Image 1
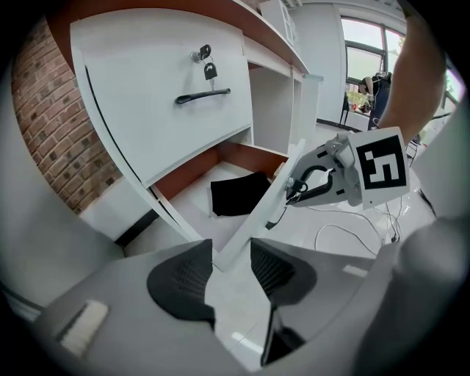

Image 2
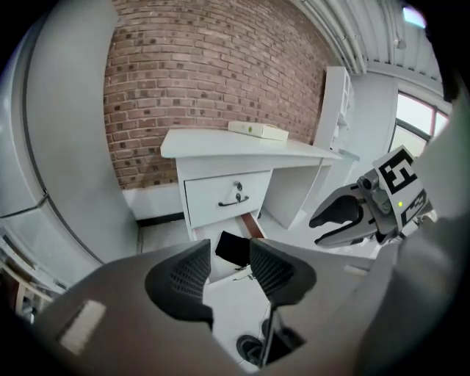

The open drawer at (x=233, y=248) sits 47.7 centimetres from the camera.
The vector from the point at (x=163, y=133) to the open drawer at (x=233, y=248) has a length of 77.2 centimetres.
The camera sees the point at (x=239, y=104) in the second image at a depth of 71.3 centimetres.
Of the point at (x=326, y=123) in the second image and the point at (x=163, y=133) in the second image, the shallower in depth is the point at (x=163, y=133) in the second image.
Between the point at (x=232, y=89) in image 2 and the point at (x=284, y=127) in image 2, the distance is 67.9 centimetres.
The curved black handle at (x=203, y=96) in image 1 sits 13.7 centimetres from the camera.
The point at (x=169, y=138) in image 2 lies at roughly 27.9 centimetres from the camera.
